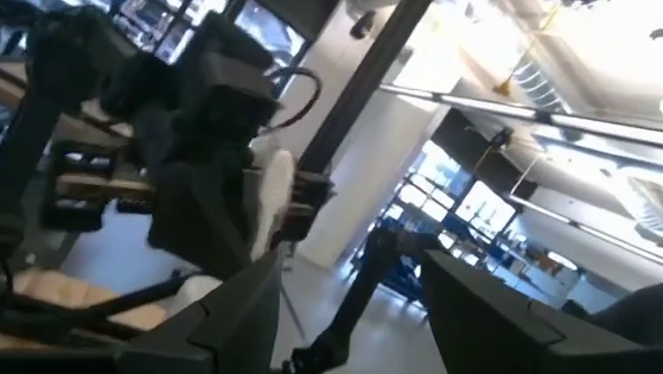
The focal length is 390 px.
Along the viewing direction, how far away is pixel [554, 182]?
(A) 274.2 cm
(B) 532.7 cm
B
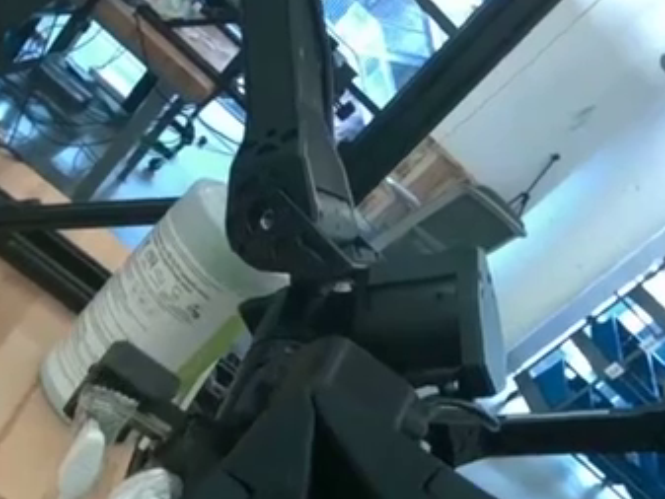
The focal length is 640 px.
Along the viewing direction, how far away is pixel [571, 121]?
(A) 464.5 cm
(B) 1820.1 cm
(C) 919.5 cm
A
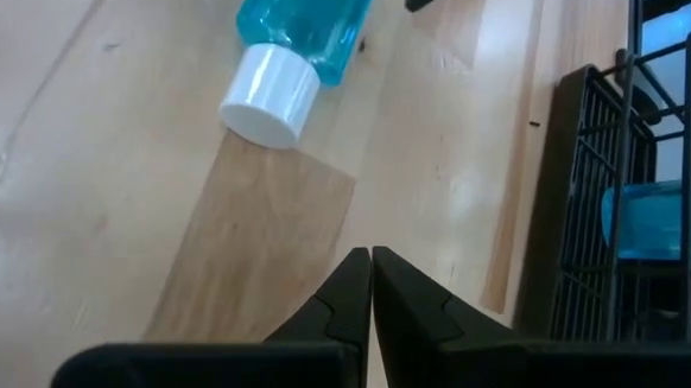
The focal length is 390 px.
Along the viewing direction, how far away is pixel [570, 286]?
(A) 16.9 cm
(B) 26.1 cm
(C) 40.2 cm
A
